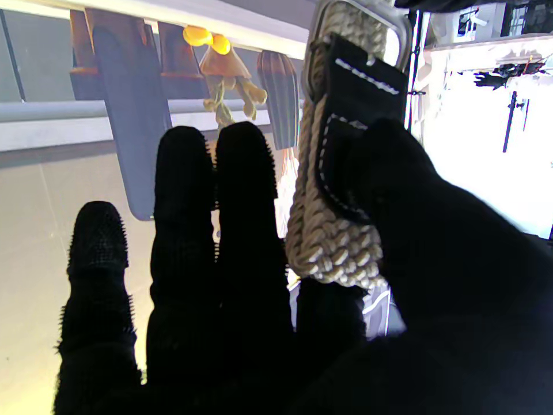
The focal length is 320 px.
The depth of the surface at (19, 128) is 28.2 centimeters.
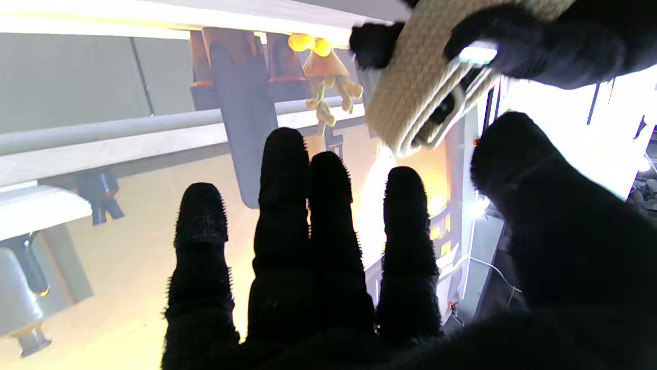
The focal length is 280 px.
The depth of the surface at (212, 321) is 9.1 centimeters.
